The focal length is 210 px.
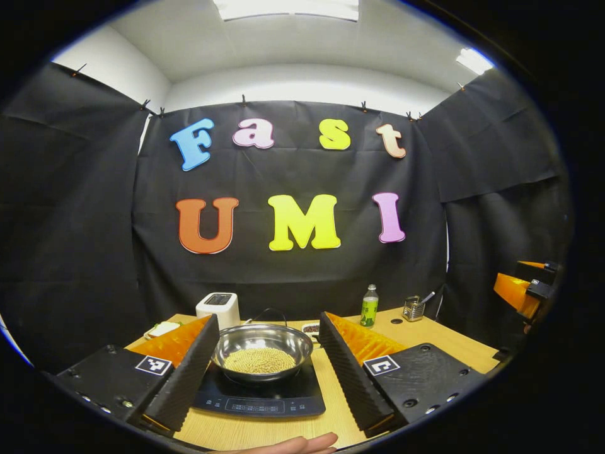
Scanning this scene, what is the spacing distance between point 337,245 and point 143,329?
1.117 m

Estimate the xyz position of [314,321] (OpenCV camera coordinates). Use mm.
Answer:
(66, 457, 779)

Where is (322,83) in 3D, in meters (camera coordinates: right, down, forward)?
(0.207, -1.208, 1.134)

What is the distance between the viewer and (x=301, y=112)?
40.24 inches

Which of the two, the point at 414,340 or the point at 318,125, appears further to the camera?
the point at 318,125

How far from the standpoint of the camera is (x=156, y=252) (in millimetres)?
789

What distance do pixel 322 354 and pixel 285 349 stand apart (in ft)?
0.416

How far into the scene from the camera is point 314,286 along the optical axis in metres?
0.923

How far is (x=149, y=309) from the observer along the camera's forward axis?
0.728m

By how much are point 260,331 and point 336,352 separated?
465mm

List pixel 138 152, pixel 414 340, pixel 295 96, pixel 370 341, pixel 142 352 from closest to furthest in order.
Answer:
pixel 142 352 < pixel 370 341 < pixel 414 340 < pixel 138 152 < pixel 295 96

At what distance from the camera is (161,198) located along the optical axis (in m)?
0.832

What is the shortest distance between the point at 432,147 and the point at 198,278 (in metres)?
1.625

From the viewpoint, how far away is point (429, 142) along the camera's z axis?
3.403 feet

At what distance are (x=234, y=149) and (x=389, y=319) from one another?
1.169m

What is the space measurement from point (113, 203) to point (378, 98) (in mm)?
1879

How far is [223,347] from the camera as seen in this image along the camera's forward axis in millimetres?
403

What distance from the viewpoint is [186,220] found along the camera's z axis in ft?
2.791

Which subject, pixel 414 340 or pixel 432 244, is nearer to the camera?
pixel 414 340

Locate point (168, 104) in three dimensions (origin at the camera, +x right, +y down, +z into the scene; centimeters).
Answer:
(-92.8, -104.2, 96.2)

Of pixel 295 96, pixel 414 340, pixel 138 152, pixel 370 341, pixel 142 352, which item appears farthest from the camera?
pixel 295 96

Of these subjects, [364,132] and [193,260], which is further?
[364,132]

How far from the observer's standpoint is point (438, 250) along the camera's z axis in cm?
92.5
